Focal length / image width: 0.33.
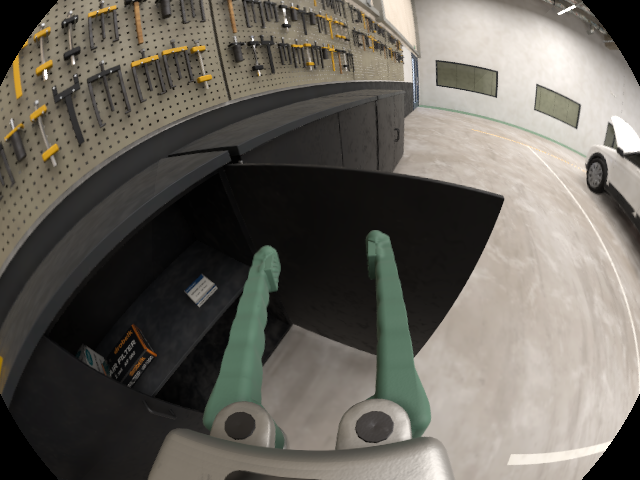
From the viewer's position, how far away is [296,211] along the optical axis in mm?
467

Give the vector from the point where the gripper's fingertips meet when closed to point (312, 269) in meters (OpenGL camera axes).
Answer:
(-0.022, -0.072, -0.419)

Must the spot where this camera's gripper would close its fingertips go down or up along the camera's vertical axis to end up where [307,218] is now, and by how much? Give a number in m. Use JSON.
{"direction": "up", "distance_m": 0.058}

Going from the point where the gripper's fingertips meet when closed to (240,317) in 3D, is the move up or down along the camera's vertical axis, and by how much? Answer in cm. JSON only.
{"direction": "down", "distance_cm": 2.6}

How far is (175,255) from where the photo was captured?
0.861m

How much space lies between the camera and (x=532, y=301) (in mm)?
821

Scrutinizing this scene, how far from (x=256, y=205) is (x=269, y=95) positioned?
1008mm

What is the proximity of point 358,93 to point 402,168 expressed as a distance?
1.061m

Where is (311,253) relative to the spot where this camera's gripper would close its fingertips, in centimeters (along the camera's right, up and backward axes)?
(-2.3, -2.4, -37.1)

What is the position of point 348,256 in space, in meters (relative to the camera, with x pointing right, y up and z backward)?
(0.065, -0.038, -0.486)

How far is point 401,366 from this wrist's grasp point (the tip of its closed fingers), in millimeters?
124

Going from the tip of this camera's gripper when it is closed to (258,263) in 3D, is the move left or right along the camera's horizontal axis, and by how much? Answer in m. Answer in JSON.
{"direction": "left", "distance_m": 0.047}

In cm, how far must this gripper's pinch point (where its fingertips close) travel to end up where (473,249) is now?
30.9

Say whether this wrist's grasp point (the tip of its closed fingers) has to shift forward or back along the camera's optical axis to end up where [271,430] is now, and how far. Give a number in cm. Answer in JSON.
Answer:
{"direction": "back", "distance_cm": 13.4}

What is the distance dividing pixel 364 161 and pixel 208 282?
3.764ft

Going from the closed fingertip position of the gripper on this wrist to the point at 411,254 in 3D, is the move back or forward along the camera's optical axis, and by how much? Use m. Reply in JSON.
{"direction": "forward", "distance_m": 0.222}

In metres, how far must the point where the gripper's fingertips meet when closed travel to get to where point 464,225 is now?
0.272

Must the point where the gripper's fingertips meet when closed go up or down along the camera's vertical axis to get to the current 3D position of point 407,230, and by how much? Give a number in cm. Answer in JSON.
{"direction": "up", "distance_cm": 2.8}

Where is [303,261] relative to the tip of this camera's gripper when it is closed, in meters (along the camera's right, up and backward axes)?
(-0.047, -0.049, -0.413)

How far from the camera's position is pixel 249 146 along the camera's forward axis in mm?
511
